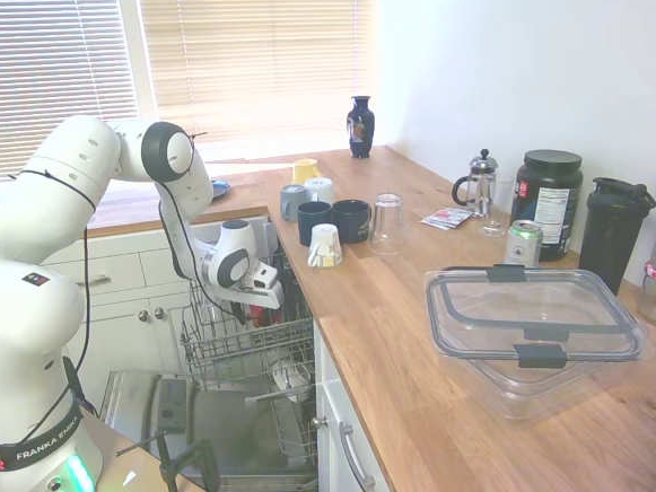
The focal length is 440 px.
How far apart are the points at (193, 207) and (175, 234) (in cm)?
14.6
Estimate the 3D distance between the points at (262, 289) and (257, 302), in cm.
6.5
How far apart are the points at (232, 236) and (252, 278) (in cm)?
13.6
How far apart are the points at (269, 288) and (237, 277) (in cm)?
13.0
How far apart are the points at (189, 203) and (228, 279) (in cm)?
23.3
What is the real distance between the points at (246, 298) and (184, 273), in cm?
21.3
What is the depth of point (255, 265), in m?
1.151
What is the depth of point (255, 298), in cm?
119.5
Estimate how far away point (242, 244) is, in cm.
108.4
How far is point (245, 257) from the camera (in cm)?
106.6
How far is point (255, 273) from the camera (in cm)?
115.2
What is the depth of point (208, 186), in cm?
89.0
